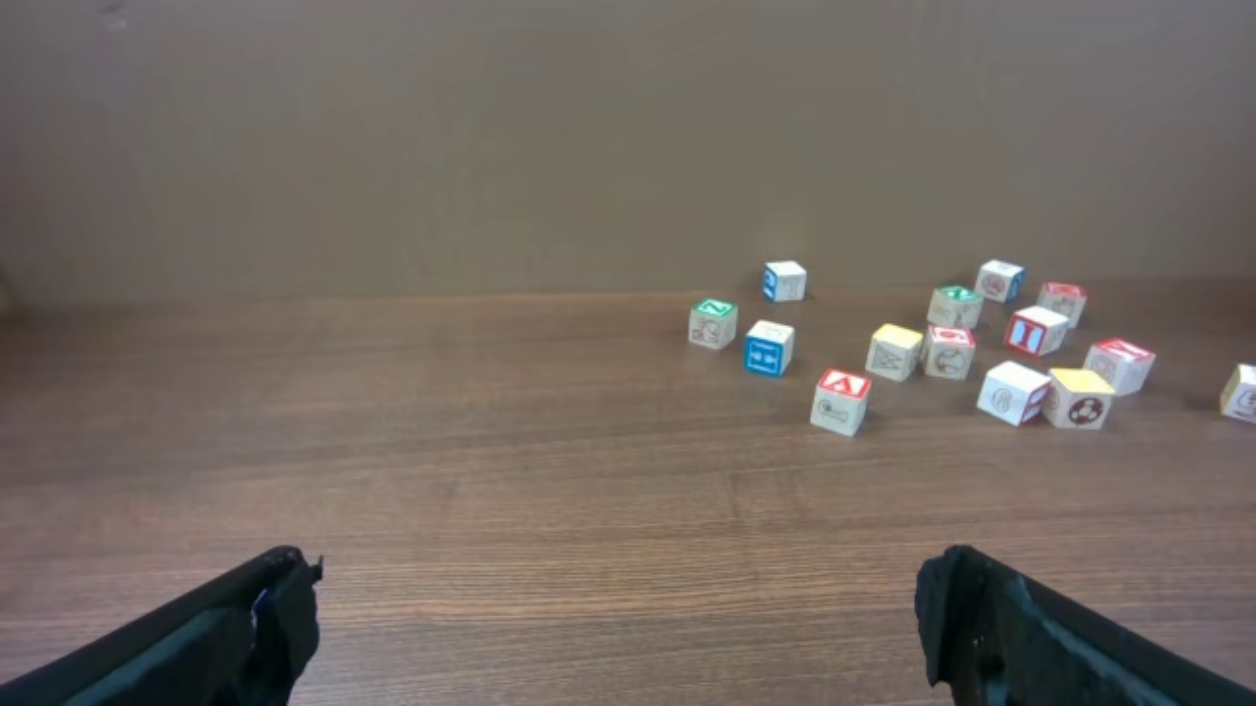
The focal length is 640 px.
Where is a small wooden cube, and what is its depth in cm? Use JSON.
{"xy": [838, 404], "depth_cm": 42.1}
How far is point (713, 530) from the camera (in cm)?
34.6
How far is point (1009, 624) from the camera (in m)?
0.08
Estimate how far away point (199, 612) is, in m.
0.07
